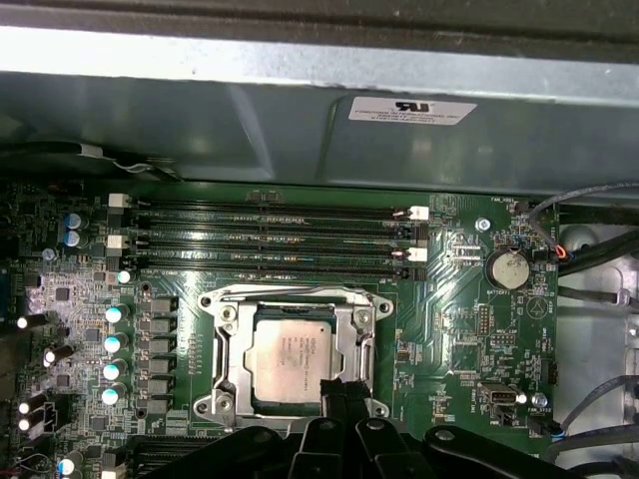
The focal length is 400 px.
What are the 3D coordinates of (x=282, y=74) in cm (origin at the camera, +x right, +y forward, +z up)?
(-0.6, 6.1, 2.7)

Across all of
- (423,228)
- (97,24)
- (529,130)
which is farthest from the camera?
(423,228)

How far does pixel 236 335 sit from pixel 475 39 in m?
0.174

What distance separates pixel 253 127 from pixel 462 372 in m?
0.170

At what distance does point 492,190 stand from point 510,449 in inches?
5.39

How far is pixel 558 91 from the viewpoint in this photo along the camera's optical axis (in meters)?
0.064

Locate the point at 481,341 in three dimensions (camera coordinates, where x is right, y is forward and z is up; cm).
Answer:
(8.8, 21.3, -5.3)

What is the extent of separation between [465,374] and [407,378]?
3.2cm

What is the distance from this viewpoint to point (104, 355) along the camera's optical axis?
0.205 metres

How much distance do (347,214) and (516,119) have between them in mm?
112

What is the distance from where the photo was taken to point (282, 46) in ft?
0.199

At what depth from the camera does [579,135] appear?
0.114m

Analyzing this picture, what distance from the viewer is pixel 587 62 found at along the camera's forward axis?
0.064 m

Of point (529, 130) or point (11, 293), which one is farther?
point (11, 293)

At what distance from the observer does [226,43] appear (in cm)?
6.0

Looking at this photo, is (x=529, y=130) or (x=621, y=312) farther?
(x=621, y=312)

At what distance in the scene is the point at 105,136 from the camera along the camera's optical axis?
0.483 ft

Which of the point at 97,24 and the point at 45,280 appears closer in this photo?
the point at 97,24

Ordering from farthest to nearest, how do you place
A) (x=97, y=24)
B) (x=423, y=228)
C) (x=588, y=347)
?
(x=588, y=347), (x=423, y=228), (x=97, y=24)

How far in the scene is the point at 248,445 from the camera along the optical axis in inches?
3.84

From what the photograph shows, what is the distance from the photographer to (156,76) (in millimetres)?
61

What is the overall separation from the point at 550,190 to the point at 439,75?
0.173 m

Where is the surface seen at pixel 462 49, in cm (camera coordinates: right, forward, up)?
(2.3, 6.2, 3.1)
